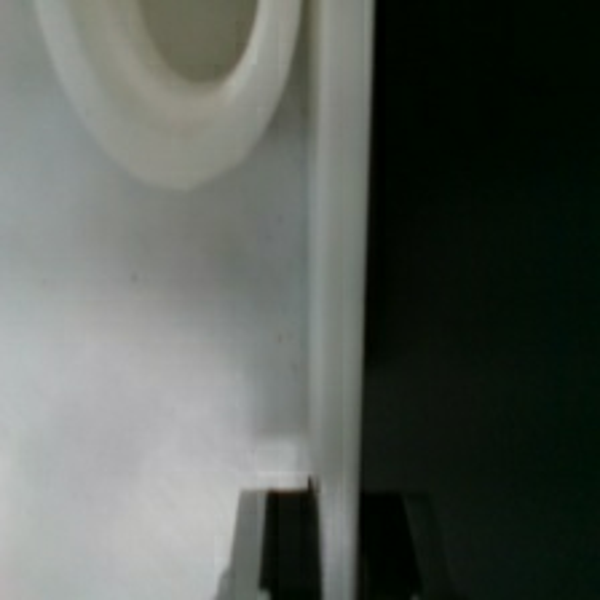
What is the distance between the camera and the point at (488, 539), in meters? Looks like 0.137 m.
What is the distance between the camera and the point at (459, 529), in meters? Looks like 0.136 m.
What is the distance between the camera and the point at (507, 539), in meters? Looks like 0.138 m.
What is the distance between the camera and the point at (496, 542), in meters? Looks like 0.138 m.
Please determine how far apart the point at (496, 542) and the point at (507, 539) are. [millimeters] Straight line: 4 mm.
